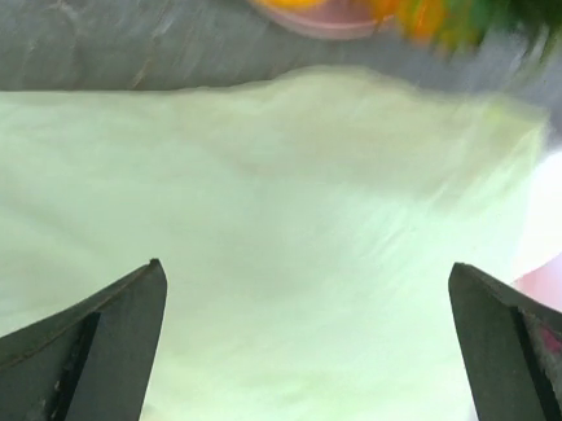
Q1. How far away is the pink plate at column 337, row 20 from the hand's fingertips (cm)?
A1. 18.8 centimeters

